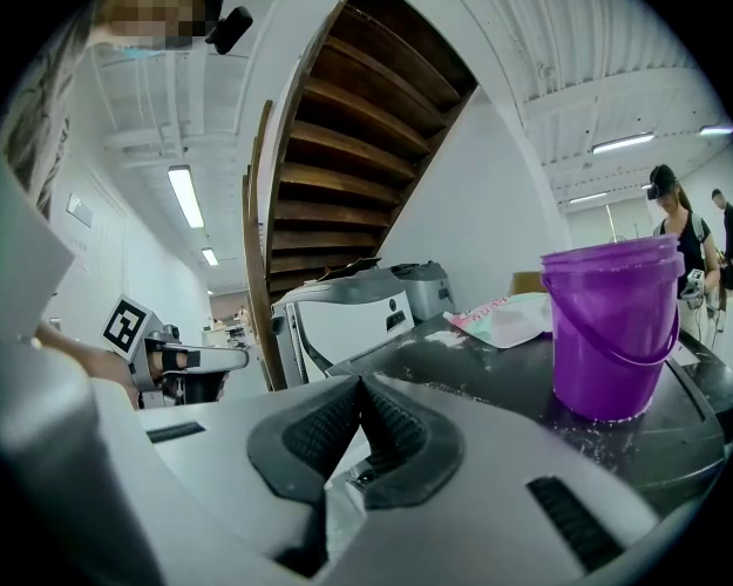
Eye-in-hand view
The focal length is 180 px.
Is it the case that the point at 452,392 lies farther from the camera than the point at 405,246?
No
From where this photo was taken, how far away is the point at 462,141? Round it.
42 inches
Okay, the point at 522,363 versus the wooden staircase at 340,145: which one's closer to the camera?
The point at 522,363
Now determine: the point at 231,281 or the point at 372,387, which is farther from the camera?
The point at 231,281
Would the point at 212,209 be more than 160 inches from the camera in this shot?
No
